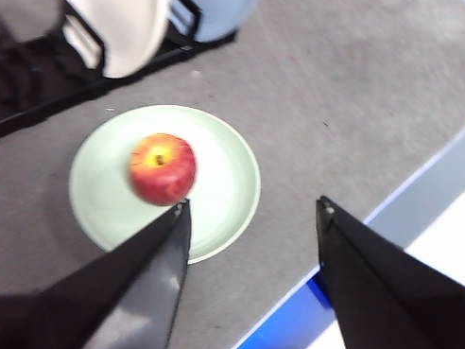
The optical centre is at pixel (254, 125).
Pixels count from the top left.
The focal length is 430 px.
(1) In cm, what are the coordinates of the apple in a camera-aligned frame (x forward, y left, z up) whose origin is the gripper's fingertip point?
Solution: (29.8, 9.2, -0.8)
